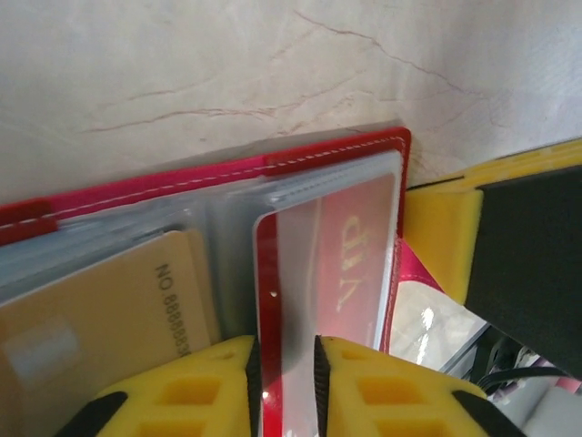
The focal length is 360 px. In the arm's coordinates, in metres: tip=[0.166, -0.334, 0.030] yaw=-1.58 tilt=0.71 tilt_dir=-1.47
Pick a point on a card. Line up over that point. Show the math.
Card: at (125, 314)
Where the gripper would land: (273, 342)
Error right in the picture ≈ -0.034 m
Error up in the picture ≈ 0.027 m
Picture right, in the arm's axes = (cos(yaw), sin(yaw)) = (cos(-1.58), sin(-1.58)) = (-0.009, -1.000)
Picture up, in the arm's axes = (-sin(yaw), cos(yaw)) = (1.000, -0.009)
Move = error right · picture right + error up · picture up = -0.034 · (-0.009, -1.000) + 0.027 · (1.000, -0.009) = (0.027, 0.034) m
New position = tip + move = (0.166, -0.334) + (0.027, 0.034) = (0.193, -0.300) m
Distance to move = √(0.027² + 0.034²) = 0.043 m
Lined up before moving (within 0.02 m)? 0.043 ≥ 0.02, so no
